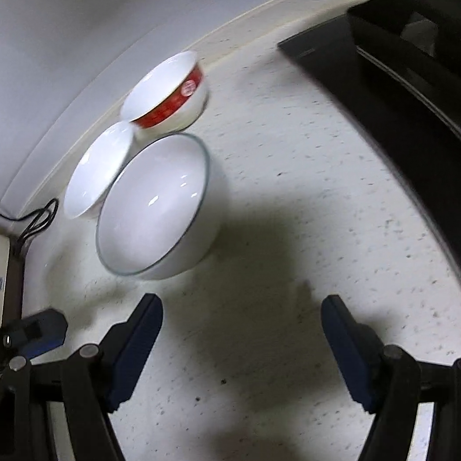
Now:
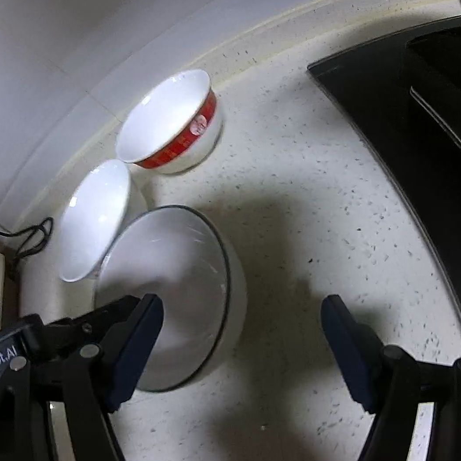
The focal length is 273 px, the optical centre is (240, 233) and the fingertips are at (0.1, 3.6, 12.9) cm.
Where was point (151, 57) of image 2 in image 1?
[151, 45]
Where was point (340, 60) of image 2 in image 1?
[304, 36]
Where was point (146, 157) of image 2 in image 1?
[145, 113]
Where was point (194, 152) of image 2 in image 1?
[184, 112]
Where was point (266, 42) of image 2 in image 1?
[244, 30]
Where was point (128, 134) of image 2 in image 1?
[131, 101]
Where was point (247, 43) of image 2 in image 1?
[229, 32]
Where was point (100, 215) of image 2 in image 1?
[107, 163]
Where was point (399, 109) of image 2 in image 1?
[353, 64]
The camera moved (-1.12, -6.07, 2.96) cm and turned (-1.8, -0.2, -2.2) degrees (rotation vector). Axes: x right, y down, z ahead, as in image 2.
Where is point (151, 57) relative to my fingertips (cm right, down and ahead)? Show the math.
In image 1: (151, 45)
Lens distortion: too large to triangulate
Depth by eye: about 22.9 cm
Right of the camera: about -9.2 cm
Down from the camera: about -18.2 cm
Offset = (right, down, depth) - fingertips = (-9.2, -18.2, 22.9) - (0.1, 3.6, 12.9) = (-9.3, -21.8, 10.0) cm
Would closing now pinch that exact spot? no
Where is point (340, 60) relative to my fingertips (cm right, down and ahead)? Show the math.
In image 1: (304, 36)
Lens distortion: too large to triangulate
Depth by eye: about 19.1 cm
Right of the camera: about 8.7 cm
Down from the camera: about -15.2 cm
Offset = (right, down, depth) - fingertips = (8.7, -15.2, 19.1) - (0.1, 3.6, 12.9) = (8.6, -18.8, 6.2) cm
Would closing now pinch that exact spot? no
